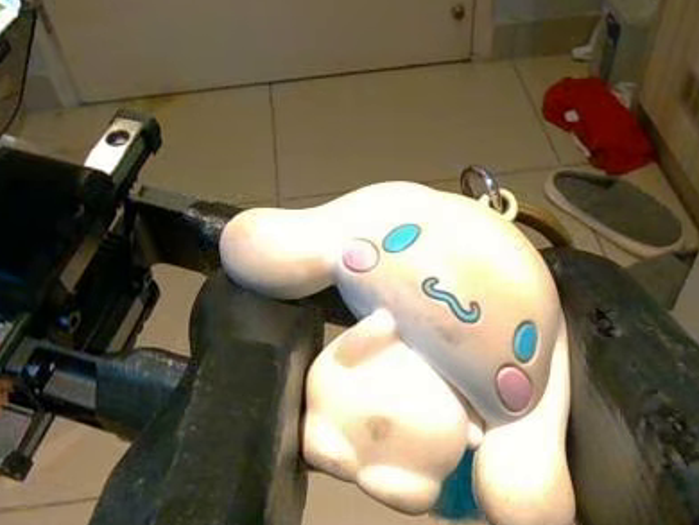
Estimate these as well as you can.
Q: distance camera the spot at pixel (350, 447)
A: 9.5cm
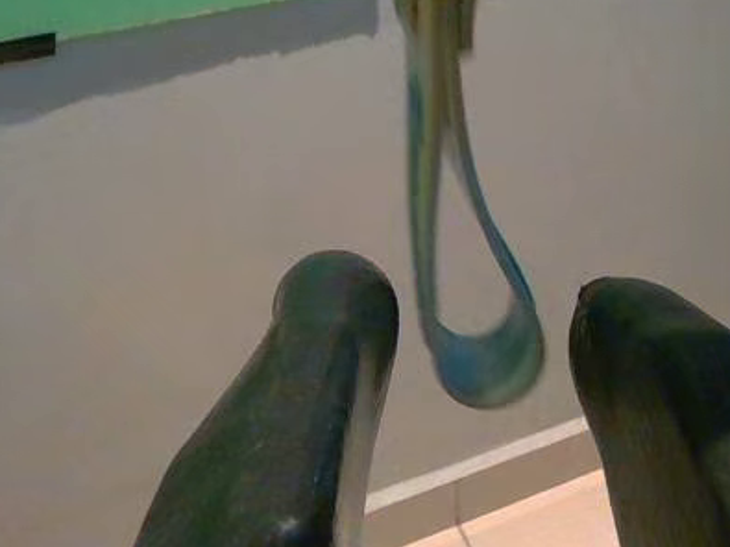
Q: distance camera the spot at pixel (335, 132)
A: 60.0cm
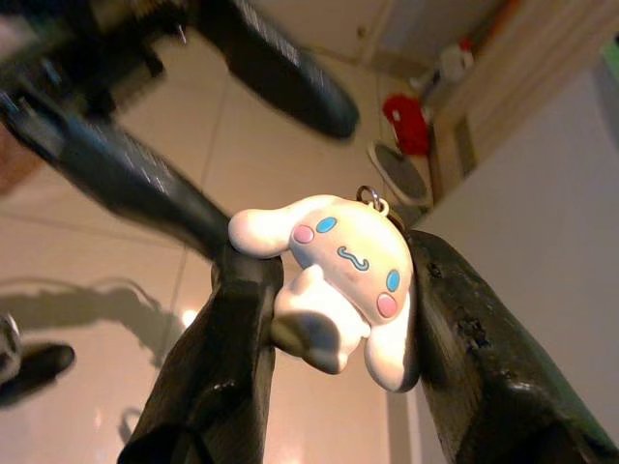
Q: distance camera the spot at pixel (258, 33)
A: 13.7cm
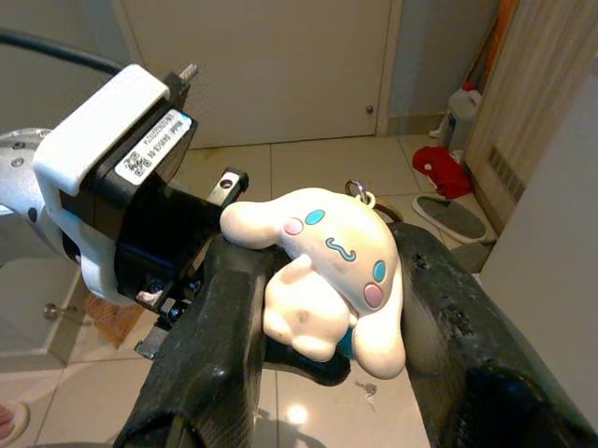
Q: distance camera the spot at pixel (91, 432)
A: 87.6cm
